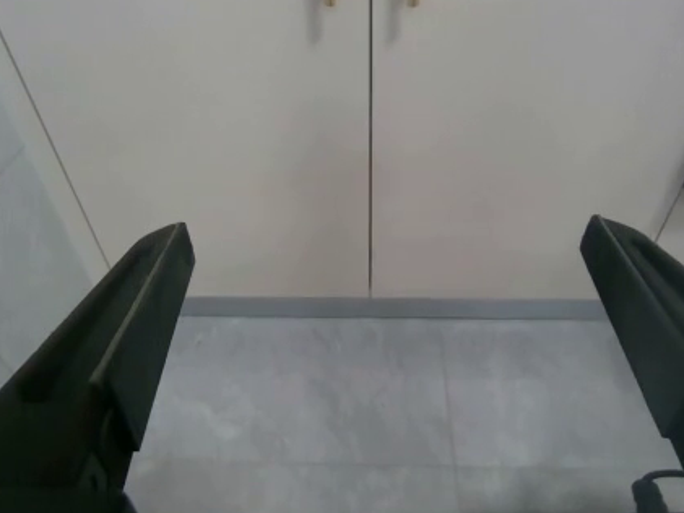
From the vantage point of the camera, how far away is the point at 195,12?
565 mm

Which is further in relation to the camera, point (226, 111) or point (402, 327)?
point (402, 327)

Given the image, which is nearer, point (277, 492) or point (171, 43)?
point (171, 43)

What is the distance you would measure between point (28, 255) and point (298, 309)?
455 millimetres

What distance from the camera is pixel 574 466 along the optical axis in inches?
30.93

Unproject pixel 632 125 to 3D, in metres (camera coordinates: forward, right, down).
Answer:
(0.645, 0.359, -0.162)

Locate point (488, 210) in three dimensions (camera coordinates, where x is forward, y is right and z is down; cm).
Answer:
(74.6, 20.6, -6.6)

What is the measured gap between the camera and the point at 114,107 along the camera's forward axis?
0.645 metres

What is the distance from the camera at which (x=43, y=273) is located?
72.5cm

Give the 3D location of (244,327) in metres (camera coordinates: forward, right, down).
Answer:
(1.002, -0.184, 0.132)

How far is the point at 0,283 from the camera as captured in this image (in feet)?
2.093

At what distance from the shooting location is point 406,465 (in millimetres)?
797

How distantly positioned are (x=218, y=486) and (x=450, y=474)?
346mm

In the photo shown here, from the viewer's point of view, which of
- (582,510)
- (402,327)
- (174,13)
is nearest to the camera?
(174,13)

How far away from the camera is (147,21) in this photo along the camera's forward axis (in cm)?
57.3

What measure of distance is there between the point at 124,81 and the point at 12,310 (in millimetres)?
317

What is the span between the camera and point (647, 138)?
657 mm

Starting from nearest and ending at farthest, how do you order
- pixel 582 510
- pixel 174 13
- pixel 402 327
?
pixel 174 13 → pixel 582 510 → pixel 402 327

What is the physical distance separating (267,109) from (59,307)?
0.420 m

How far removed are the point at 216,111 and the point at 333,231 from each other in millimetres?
240

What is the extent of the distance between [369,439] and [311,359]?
184 millimetres

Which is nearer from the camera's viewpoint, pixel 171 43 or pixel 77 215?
pixel 171 43

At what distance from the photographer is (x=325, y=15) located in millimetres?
565
